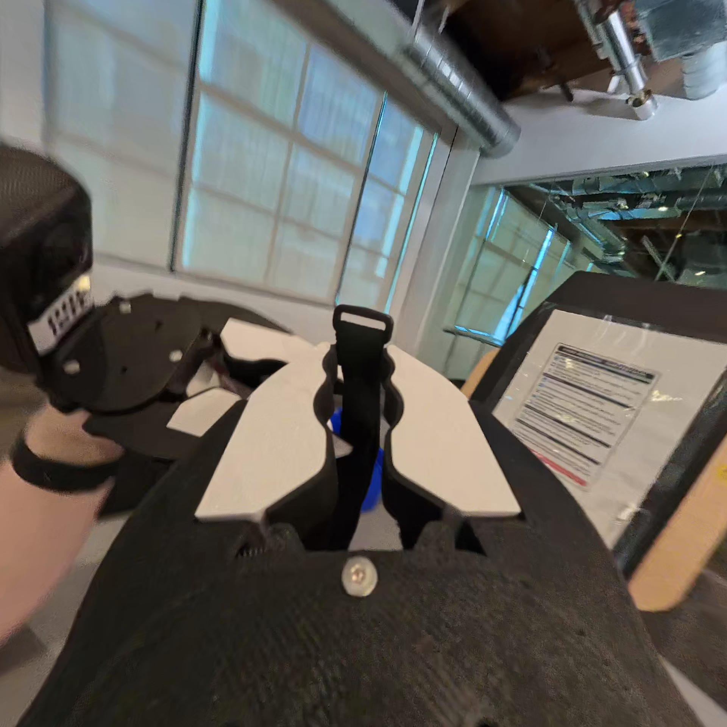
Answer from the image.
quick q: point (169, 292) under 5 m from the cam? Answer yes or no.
yes
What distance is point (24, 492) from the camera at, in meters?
0.215 m
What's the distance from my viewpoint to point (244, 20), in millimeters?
2178 mm
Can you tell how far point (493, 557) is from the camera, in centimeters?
5.6 cm
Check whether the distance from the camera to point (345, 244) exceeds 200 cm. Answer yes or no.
yes
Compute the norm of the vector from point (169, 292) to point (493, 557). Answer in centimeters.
295.1 cm
